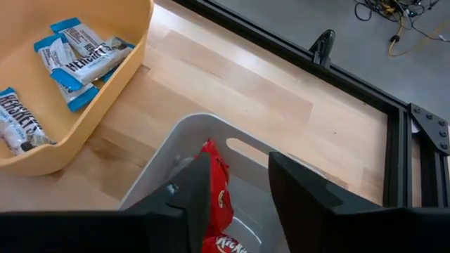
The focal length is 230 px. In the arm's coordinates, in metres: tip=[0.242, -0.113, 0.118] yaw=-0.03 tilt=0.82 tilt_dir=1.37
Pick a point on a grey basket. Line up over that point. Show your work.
Grey basket: at (184, 135)
Where the gripper would land: (217, 194)
Offset right in the picture ~ -0.029 m
Offset up in the picture ~ 0.042 m
Picture right, in the arm's axes = (cos(yaw), sin(yaw)) = (cos(-0.03), sin(-0.03)) = (1.000, -0.030)
Picture up, in the arm's axes = (-sin(yaw), cos(yaw)) = (0.030, 1.000)
Move = offset right * picture right + offset up * picture up = -0.029 * (1.000, -0.030) + 0.042 * (0.030, 1.000) = (-0.028, 0.043) m
Goal = tip + move = (0.242, -0.113) + (-0.028, 0.043) = (0.214, -0.070) m
Length of the move = sqrt((-0.028)**2 + 0.043**2) = 0.051 m
Lined up already (within 0.02 m)? 0.051 >= 0.02, so no
